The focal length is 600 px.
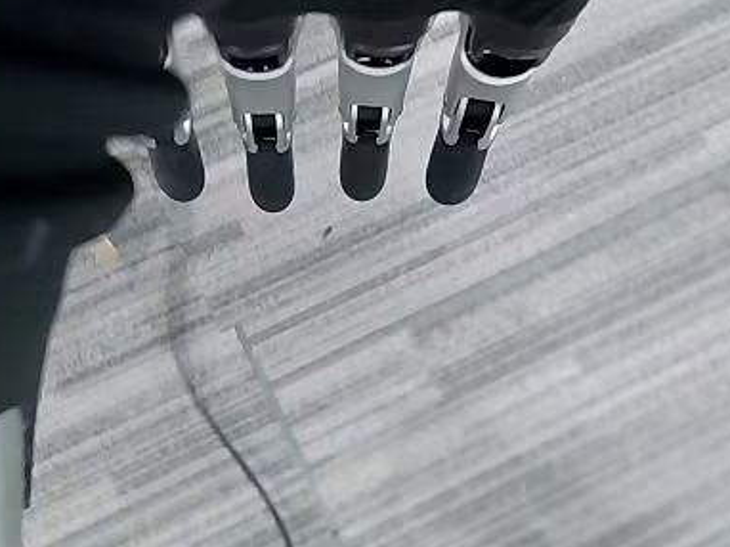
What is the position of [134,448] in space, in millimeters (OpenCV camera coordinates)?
(-216, 165, 531)

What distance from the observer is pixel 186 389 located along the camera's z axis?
557 millimetres

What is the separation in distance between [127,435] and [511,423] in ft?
1.19

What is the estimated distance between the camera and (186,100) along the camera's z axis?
7.8 cm

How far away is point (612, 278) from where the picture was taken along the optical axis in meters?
0.65

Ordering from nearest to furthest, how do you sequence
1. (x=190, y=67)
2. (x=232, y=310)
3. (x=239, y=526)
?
1. (x=239, y=526)
2. (x=232, y=310)
3. (x=190, y=67)

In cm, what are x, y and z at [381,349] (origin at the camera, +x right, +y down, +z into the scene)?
(1.5, 7.4, 59.5)

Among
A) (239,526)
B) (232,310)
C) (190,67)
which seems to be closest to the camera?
(239,526)

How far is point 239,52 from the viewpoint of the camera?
127 mm

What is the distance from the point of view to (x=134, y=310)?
0.58m

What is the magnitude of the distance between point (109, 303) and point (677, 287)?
0.56 meters

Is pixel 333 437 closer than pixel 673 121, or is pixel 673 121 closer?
pixel 333 437

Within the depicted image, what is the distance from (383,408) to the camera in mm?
575

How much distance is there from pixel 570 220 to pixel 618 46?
0.22 meters

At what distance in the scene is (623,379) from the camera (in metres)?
0.61

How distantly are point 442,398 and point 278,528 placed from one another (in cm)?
19.6

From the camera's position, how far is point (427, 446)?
0.57 meters

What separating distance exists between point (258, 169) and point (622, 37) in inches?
25.95

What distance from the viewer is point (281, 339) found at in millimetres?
586

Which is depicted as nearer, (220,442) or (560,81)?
(220,442)

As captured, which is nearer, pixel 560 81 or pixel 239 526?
pixel 239 526

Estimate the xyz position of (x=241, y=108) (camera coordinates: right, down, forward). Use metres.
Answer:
(-0.033, -0.044, 0.163)

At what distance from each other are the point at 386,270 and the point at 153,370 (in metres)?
0.25
